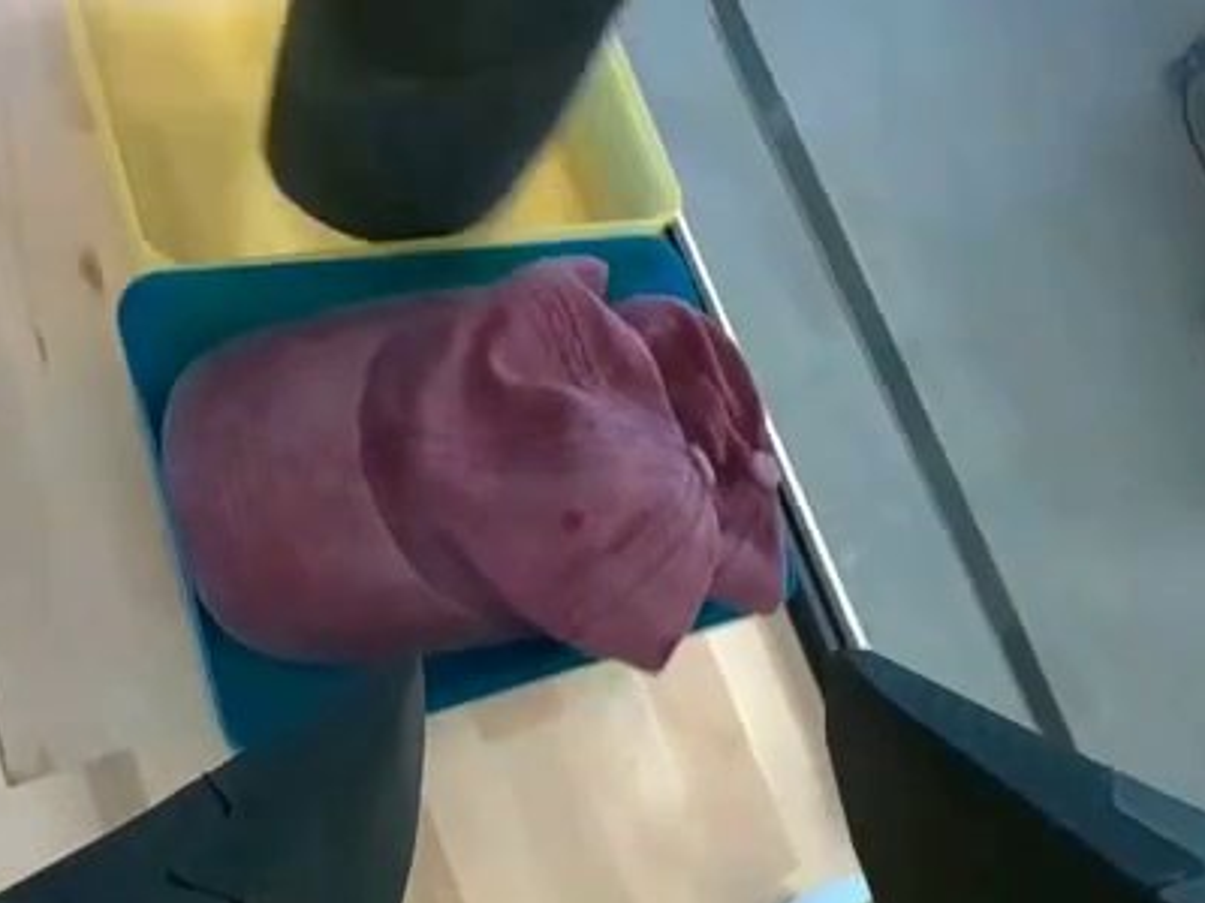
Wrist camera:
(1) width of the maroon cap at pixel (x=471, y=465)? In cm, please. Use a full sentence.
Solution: The real-world width of the maroon cap at pixel (x=471, y=465) is close to 14.2 cm.
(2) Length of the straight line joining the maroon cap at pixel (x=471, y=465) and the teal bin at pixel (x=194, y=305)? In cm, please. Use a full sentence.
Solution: Between the maroon cap at pixel (x=471, y=465) and the teal bin at pixel (x=194, y=305), the distance is 13.4 cm.
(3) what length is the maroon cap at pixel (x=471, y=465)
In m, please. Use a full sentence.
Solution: Tip to tip, the maroon cap at pixel (x=471, y=465) measures about 0.251 m.
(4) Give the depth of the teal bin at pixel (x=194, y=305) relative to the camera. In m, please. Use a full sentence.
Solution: The teal bin at pixel (x=194, y=305) sits 0.391 m from the camera.
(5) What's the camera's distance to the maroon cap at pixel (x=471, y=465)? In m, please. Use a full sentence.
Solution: The estimated depth of the maroon cap at pixel (x=471, y=465) from the camera is 0.363 m.
